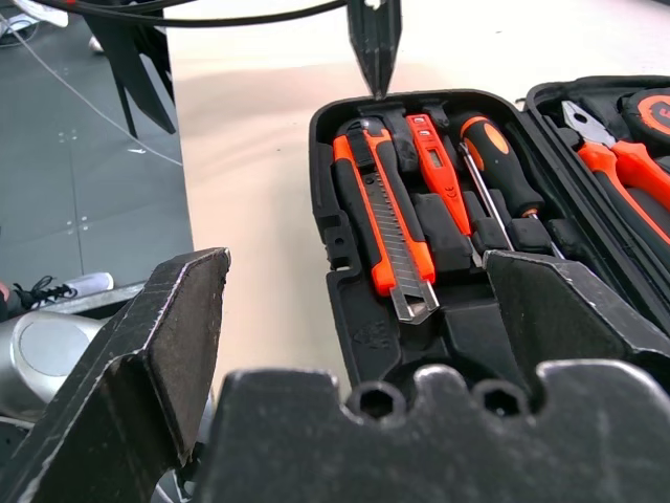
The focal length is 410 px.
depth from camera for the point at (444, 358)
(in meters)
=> I'd say 0.180 meters.
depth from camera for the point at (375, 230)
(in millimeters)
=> The point at (375, 230) sits about 213 millimeters away.
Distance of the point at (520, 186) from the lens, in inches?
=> That's 9.3 inches.
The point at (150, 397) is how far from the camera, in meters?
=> 0.061 meters or so.
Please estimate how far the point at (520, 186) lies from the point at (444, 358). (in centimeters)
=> The distance is about 11.7 centimeters.
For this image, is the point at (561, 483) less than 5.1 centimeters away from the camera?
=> Yes
